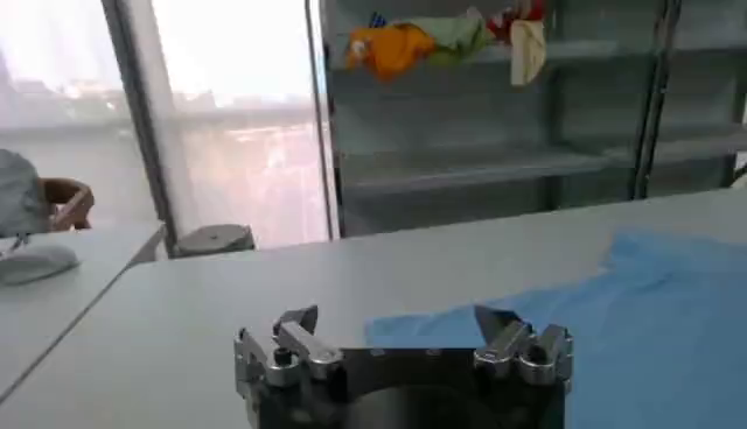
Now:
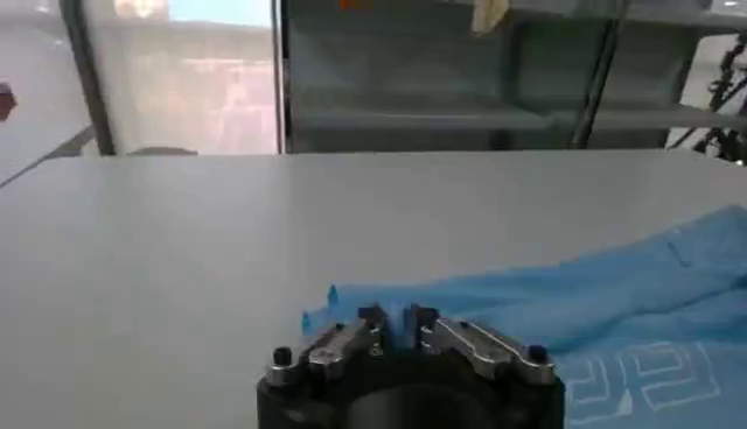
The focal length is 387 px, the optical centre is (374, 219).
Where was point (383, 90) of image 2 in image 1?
[426, 148]
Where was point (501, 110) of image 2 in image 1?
[550, 155]
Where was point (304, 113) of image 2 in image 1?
[352, 184]
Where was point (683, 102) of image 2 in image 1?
[744, 121]
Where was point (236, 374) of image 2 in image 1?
out of view
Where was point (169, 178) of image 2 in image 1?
[242, 279]
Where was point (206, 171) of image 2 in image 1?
[275, 267]
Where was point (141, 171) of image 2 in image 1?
[214, 273]
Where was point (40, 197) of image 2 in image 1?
[126, 313]
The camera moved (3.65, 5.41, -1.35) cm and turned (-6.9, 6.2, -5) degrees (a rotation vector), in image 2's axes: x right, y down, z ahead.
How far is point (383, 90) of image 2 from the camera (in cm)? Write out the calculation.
In image 1: (426, 148)
Lens distortion: small
With the camera's turn undone = (426, 148) rotated by (6.9, -6.2, 5) degrees = (393, 103)
Disparity in y = 103 − 90 = 13 px
Pixels from centre = 103 − 219 = -116 px
Depth = (focal length × move down − pixels from centre × move ahead) / disparity = (387 × 5.41 − (-116) × (-1.35)) / 13 = (2093.67 − 156.6) / 13 = 1937.07 / 13 = 149.0 cm
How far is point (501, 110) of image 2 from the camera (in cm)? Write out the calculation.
In image 1: (550, 155)
Lens distortion: small
With the camera's turn undone = (550, 155) rotated by (6.9, -6.2, 5) degrees = (512, 124)
Disparity in y = 124 − 110 = 14 px
Pixels from centre = 124 − 219 = -95 px
Depth = (focal length × move down − pixels from centre × move ahead) / disparity = (387 × 5.41 − (-95) × (-1.35)) / 14 = (2093.67 − 128.25) / 14 = 1965.42 / 14 = 140.4 cm
